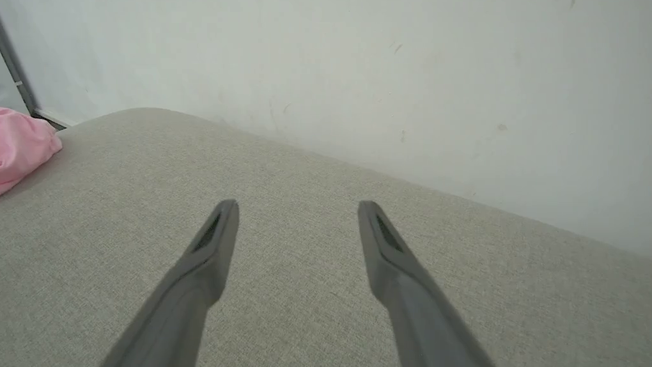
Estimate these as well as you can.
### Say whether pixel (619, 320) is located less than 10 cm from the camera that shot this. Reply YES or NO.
NO

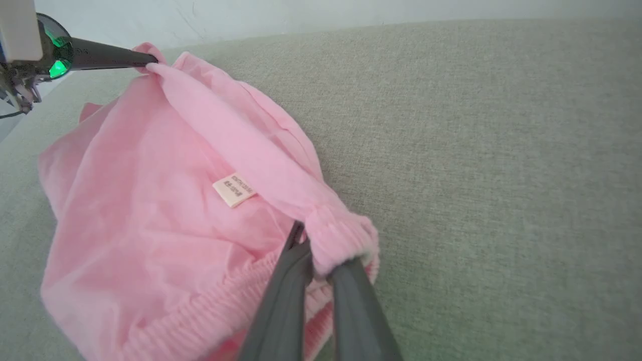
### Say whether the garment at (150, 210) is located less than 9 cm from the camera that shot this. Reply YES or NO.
NO

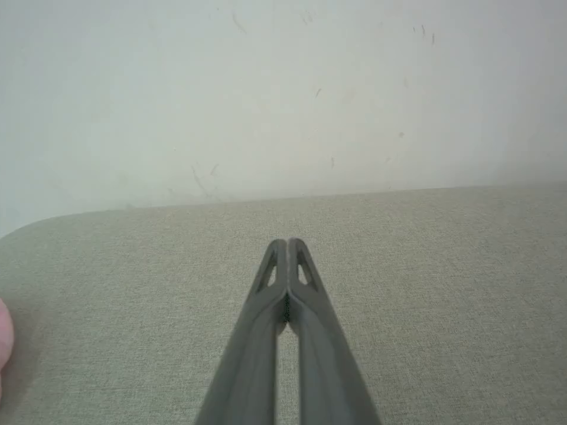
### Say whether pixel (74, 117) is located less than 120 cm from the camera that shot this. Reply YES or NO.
YES

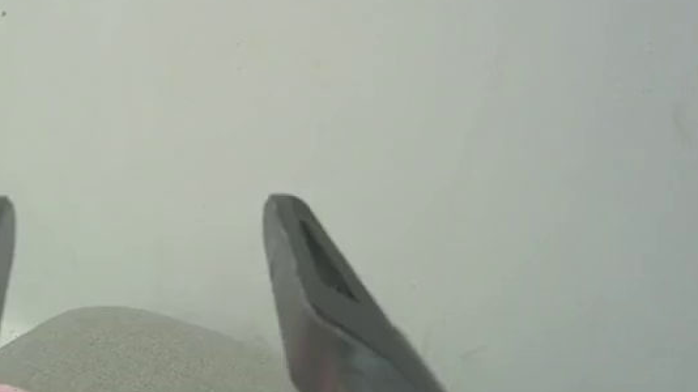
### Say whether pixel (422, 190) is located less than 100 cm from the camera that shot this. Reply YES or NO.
YES

